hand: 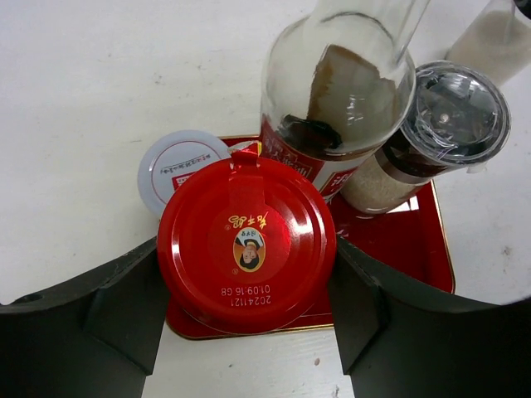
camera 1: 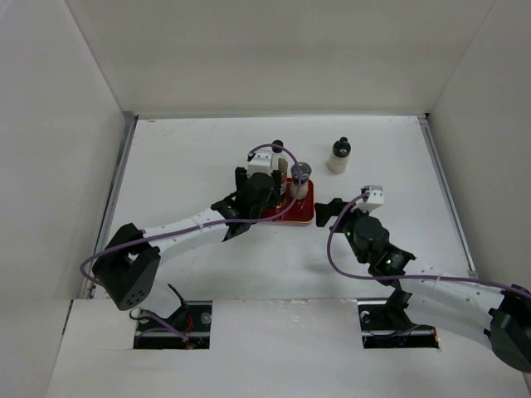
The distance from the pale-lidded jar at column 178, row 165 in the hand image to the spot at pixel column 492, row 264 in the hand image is 28.5 cm.
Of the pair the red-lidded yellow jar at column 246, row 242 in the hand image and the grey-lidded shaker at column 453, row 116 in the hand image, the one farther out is the grey-lidded shaker.
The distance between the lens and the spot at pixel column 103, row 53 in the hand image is 32.6 cm.
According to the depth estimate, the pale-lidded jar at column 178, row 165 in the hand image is 19.7 cm from the camera.
